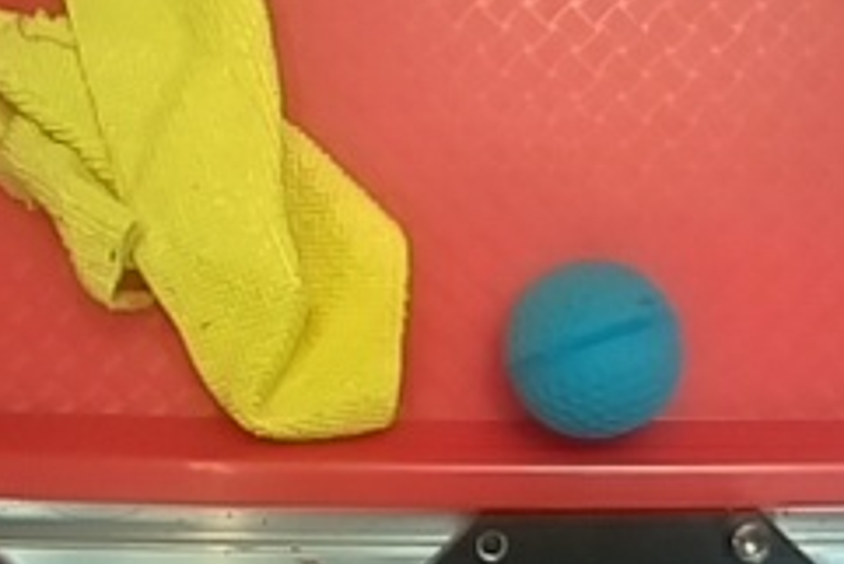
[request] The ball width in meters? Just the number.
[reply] 0.039
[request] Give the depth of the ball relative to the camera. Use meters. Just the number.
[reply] 0.252
